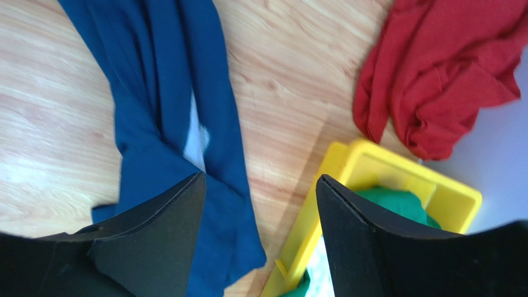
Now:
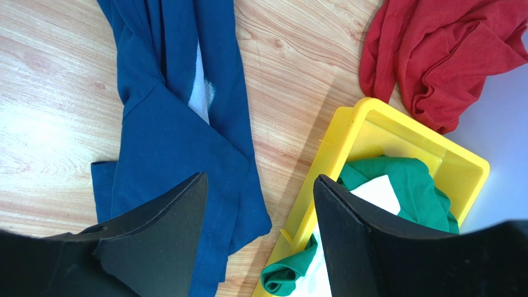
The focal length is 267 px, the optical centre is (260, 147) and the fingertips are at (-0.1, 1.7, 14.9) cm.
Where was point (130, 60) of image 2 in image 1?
[126, 119]
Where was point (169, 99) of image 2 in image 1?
[165, 152]
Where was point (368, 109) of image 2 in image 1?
[361, 151]
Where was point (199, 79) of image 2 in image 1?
[194, 128]
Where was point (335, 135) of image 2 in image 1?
[330, 171]
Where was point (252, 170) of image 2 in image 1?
[247, 208]
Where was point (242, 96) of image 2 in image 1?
[237, 138]
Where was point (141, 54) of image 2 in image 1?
[137, 112]
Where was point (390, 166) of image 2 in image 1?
[383, 198]
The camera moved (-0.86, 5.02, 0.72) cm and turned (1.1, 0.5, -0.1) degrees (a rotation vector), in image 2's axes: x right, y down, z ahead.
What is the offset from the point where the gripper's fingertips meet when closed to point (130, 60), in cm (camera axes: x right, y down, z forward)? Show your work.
Same point in image 1: (126, 119)
Lens distortion: small
With the camera's turn undone = (126, 119) rotated by (-1.1, -0.5, 0.1) degrees = (123, 124)
Parallax in y = 124 − 60 = 64 px
Pixels from centre = 124 − 147 = -23 px
Depth = (focal length × move down − pixels from centre × move ahead) / parallax = (267 × 5.02 − (-23) × 0.72) / 64 = (1340.34 − (-16.56)) / 64 = 1356.9 / 64 = 21.2 cm
Right of the camera ≈ -10.5 cm
Down from the camera ≈ -7.0 cm
Offset = (right, down, depth) − fingertips = (-10.5, -7.0, 21.2) − (-0.1, 1.7, 14.9) = (-10.4, -8.7, 6.3) cm
If I closed now, would that point be between the fingertips? no
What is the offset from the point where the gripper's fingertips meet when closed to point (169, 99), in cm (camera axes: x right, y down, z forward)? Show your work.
Same point in image 1: (165, 152)
Lens distortion: small
With the camera's turn undone = (165, 152) rotated by (-1.1, -0.5, 0.1) degrees = (162, 157)
Parallax in y = 157 − 99 = 58 px
Pixels from centre = 157 − 147 = 10 px
Depth = (focal length × move down − pixels from centre × move ahead) / parallax = (267 × 5.02 − 10 × 0.72) / 58 = (1340.34 − 7.2) / 58 = 1333.14 / 58 = 23.0 cm
Right of the camera = (x − centre x) × depth / focal length = (169 − 260) × 23.0 / 267 = -7.8 cm
Down from the camera = (y − centre y) × depth / focal length = (99 − 147) × 23.0 / 267 = -4.1 cm
Offset = (right, down, depth) − fingertips = (-7.8, -4.1, 23.0) − (-0.1, 1.7, 14.9) = (-7.7, -5.8, 8.1) cm
If I closed now, would that point be between the fingertips? no
